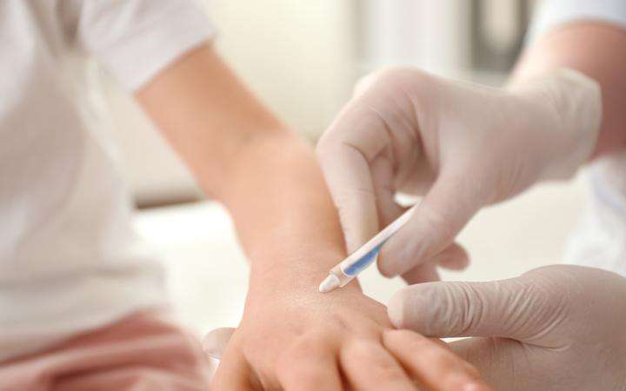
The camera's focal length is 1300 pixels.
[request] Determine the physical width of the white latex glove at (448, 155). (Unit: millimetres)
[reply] Approx. 112 millimetres
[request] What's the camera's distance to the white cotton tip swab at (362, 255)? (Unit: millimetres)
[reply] Approx. 624 millimetres
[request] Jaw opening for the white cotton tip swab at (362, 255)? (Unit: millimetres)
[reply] Approx. 9 millimetres
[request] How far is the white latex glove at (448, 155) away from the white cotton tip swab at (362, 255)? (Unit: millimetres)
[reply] Approx. 127 millimetres
